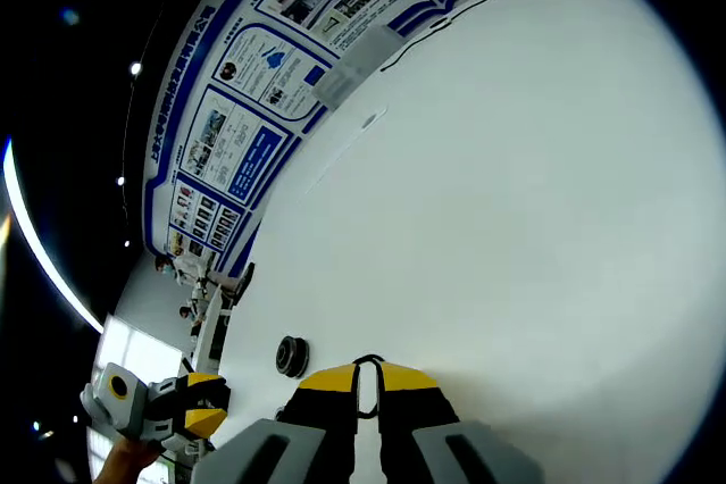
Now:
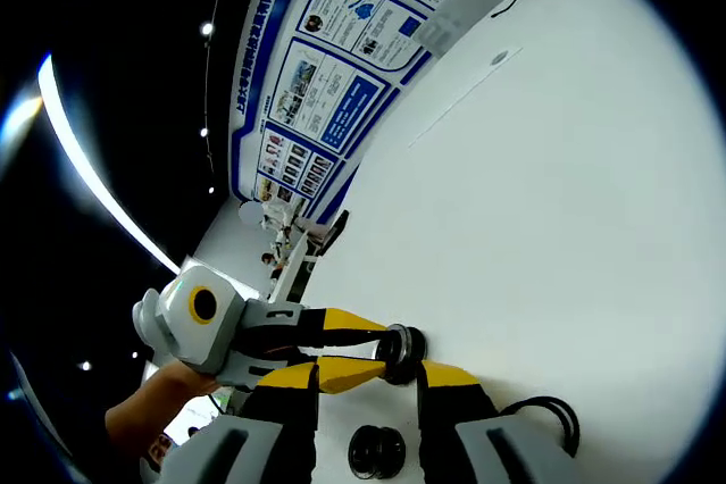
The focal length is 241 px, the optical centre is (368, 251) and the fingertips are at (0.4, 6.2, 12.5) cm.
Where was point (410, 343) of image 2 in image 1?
[297, 346]
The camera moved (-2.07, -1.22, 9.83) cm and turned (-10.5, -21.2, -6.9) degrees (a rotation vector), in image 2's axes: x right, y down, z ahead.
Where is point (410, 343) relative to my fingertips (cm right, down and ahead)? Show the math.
Same point in image 1: (297, 346)
Lens distortion: too large to triangulate
Depth ≈ 14.7 cm
Right of the camera ≈ 2.8 cm
Down from the camera ≈ 6.0 cm
From the fingertips = (right, down, depth) - fingertips = (2.8, 6.0, 14.7) - (0.4, 6.2, 12.5) = (2.4, -0.2, 2.2) cm
Between the fingers? no
